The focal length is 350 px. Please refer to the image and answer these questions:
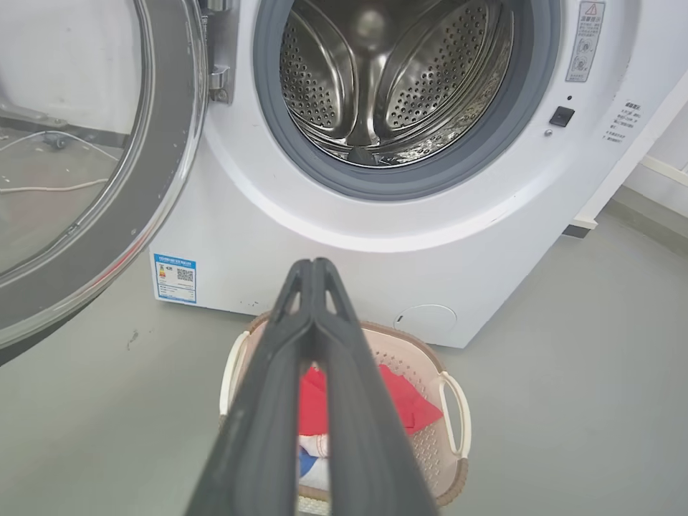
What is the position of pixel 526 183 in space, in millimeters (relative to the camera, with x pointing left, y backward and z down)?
(-250, -494, -102)

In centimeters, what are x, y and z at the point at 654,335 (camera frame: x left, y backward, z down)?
(-84.0, -97.8, 20.9)

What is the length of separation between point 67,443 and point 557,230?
757 millimetres

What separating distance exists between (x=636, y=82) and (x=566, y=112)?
2.83 inches

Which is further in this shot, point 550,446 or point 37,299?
point 550,446

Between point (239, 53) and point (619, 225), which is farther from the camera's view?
point (619, 225)

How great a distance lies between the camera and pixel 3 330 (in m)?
0.22

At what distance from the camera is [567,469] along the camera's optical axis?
623 mm

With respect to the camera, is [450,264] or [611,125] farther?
[450,264]

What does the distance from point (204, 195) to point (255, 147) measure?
0.10 meters

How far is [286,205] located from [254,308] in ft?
0.75

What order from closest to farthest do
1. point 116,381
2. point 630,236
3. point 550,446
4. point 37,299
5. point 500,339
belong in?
point 37,299 → point 116,381 → point 550,446 → point 500,339 → point 630,236

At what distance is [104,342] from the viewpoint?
567mm

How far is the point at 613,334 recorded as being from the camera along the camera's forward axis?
93.6 cm

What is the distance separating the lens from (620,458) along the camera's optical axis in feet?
2.19

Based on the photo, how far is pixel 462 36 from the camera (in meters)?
0.72

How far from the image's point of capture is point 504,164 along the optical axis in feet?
1.57

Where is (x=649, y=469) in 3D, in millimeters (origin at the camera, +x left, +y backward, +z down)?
(-568, -664, 394)

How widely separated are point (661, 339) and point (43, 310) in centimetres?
131.5

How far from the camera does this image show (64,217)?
0.886 ft

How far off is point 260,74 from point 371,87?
43.8 cm

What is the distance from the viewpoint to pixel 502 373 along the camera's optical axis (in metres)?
0.75

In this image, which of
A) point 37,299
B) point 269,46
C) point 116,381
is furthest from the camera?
point 116,381
